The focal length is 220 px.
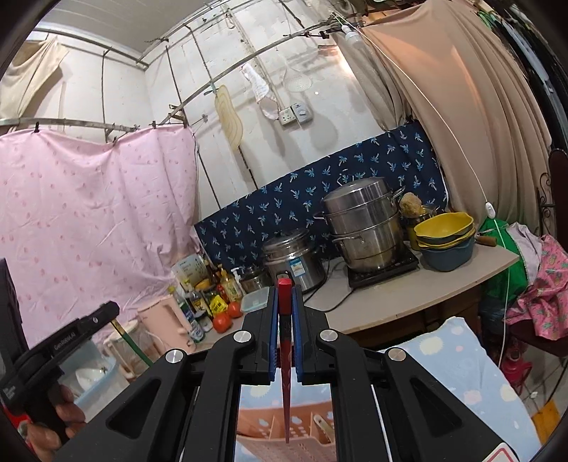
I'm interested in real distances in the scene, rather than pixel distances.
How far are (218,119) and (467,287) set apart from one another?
154.8 centimetres

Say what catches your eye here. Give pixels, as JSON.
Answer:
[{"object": "blue dotted tablecloth", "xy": [462, 363]}, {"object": "red chopstick", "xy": [286, 373]}]

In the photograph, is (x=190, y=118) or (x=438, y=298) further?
(x=190, y=118)

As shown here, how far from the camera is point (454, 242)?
543 mm

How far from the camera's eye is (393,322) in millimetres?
660

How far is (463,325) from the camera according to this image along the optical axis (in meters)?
0.394

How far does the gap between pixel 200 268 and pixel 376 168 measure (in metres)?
1.157

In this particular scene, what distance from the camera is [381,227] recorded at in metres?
0.729

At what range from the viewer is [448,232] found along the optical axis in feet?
2.179

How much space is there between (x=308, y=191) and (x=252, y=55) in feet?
2.817

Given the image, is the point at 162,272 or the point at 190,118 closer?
the point at 162,272

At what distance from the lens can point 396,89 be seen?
0.821 m

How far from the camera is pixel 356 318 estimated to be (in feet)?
2.052

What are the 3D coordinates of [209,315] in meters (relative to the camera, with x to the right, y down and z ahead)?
(-0.355, 0.357, 0.948)

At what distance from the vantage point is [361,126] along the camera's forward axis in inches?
42.35

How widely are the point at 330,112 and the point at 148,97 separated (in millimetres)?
1466

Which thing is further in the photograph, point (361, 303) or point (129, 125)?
point (129, 125)

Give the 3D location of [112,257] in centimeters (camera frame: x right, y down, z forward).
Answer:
(-73.7, 8.0, 72.5)
